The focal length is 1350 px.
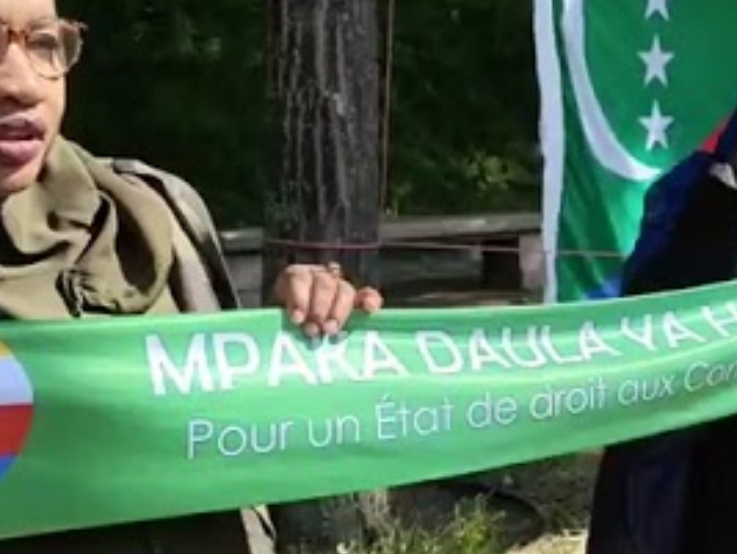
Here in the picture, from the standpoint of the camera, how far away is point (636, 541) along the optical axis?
2.17 m

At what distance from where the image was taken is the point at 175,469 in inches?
70.6

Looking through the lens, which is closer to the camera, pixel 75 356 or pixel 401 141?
pixel 75 356

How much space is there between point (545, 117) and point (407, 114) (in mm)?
8093

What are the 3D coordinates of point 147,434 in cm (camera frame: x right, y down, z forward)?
(-28, 20, 179)

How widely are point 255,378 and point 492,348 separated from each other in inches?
15.7

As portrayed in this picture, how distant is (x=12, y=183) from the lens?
66.7 inches

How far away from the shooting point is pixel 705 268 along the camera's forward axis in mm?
2150

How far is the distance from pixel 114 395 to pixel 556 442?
0.70 meters

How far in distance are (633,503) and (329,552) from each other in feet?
6.90

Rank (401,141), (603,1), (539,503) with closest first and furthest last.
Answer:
(603,1), (539,503), (401,141)

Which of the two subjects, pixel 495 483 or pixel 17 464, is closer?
pixel 17 464

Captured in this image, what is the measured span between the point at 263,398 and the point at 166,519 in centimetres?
20

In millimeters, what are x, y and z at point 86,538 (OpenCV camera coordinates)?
(-349, 330, 1758)

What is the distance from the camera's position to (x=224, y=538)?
1.88m

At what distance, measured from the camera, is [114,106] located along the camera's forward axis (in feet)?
35.4

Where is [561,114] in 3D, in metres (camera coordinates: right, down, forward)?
(0.53, -0.45, 3.70)

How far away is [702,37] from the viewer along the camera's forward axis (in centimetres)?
381

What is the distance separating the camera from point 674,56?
3.77m

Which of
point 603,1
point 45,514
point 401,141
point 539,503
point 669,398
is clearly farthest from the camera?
point 401,141

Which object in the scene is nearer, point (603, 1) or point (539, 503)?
point (603, 1)

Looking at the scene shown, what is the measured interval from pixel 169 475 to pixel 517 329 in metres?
0.61

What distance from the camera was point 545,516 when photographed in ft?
15.3
